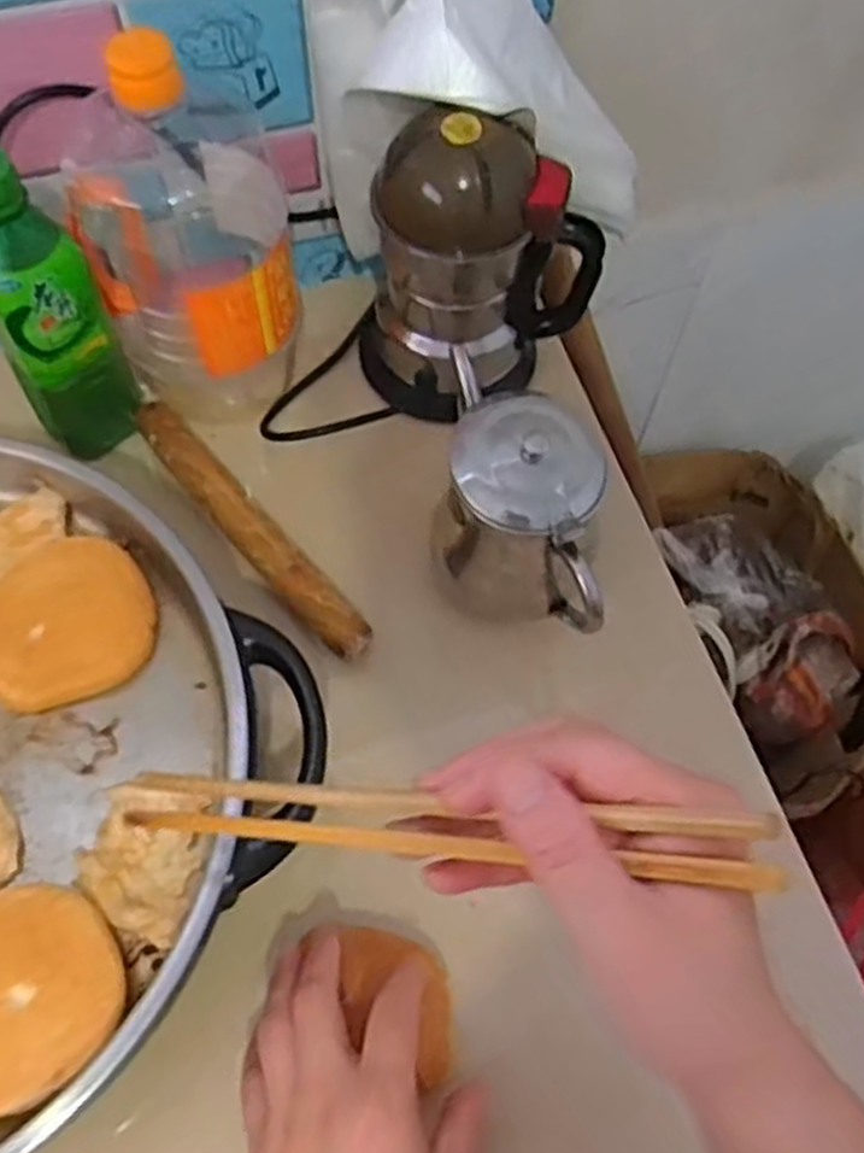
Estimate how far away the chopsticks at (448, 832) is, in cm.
31.3
